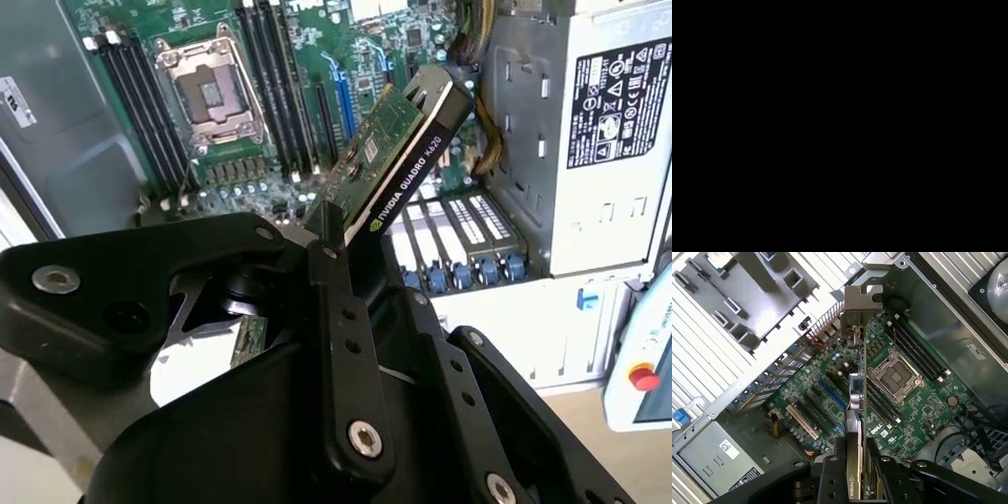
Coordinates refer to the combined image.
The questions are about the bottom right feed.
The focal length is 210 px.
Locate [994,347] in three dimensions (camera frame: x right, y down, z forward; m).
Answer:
(0.199, -0.042, 0.265)

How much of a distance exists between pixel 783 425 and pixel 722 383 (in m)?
0.161

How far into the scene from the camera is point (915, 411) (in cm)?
41.5

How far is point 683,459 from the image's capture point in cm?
27.1

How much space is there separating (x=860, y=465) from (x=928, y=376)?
1.044 feet

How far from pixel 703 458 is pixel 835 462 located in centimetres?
24.8

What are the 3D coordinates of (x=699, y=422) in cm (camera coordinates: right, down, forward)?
(-18.5, 5.6, 26.8)

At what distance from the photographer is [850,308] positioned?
0.454 feet

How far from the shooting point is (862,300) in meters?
0.138

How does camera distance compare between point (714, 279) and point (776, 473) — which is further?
point (714, 279)

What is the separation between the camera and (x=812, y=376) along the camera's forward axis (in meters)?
0.413

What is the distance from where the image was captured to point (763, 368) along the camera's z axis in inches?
10.50

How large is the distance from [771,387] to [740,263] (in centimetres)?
20.0

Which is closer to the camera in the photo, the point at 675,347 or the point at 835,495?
the point at 835,495

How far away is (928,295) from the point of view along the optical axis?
282 mm

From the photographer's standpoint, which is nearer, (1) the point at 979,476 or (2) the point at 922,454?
(1) the point at 979,476

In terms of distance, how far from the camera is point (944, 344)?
36.2cm
